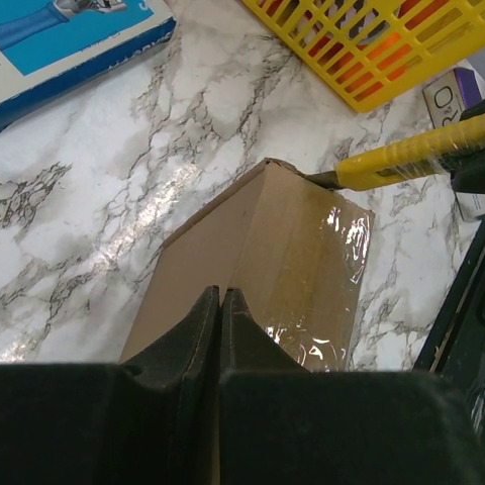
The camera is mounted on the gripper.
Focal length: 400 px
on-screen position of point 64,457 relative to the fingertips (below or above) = below
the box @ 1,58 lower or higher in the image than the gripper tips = higher
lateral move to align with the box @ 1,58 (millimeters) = 170 left
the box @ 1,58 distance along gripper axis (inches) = 8.4
